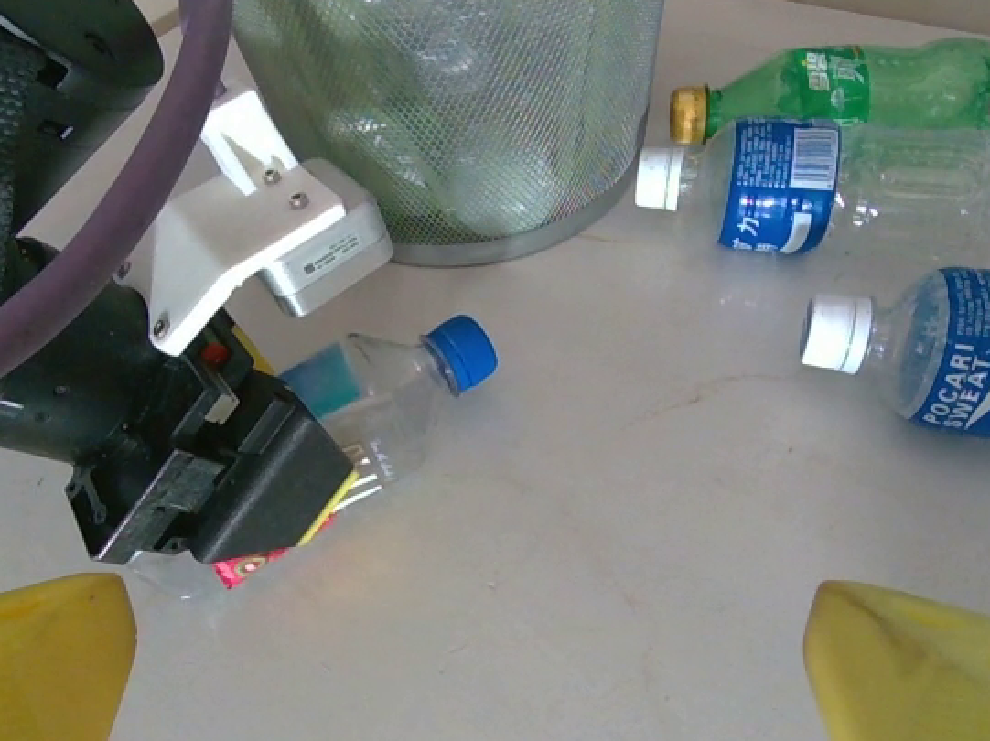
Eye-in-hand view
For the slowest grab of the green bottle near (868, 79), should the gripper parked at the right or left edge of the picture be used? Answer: left
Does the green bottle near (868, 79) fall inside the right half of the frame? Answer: yes
